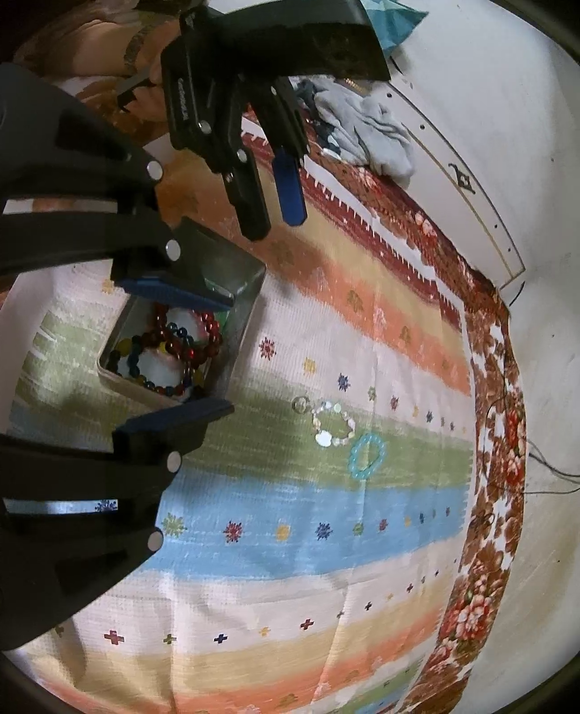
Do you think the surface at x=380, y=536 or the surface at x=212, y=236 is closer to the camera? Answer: The surface at x=212, y=236.
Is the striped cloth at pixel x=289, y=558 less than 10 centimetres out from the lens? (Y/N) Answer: N.
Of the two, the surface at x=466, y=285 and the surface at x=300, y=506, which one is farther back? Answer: The surface at x=466, y=285.
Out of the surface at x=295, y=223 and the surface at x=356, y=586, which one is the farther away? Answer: The surface at x=356, y=586.
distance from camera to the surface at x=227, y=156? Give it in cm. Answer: 10.5 centimetres.
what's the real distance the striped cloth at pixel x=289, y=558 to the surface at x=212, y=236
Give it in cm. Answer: 33.1 centimetres.
